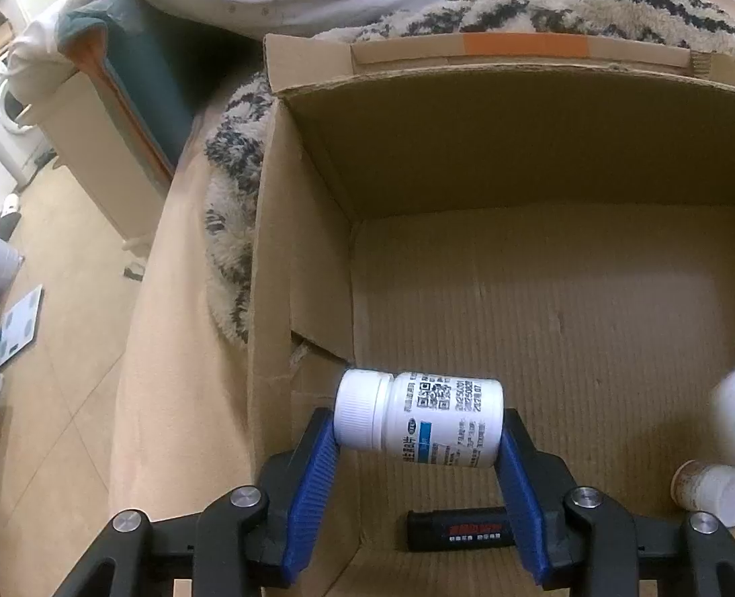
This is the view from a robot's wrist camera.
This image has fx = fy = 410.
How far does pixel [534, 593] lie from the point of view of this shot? It's about 11.3cm away.
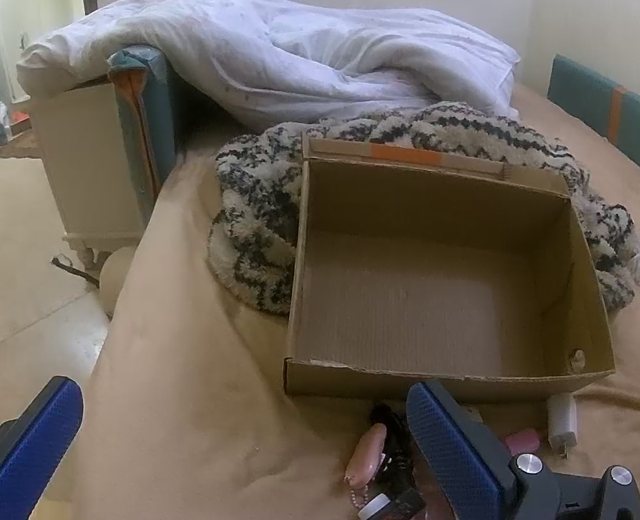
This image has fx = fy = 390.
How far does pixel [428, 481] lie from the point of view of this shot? It's about 25.9cm away.
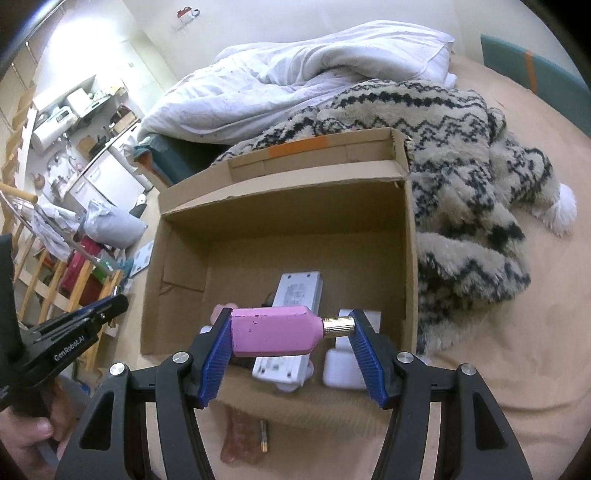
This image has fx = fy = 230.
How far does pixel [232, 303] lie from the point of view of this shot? It's about 29.0cm away.
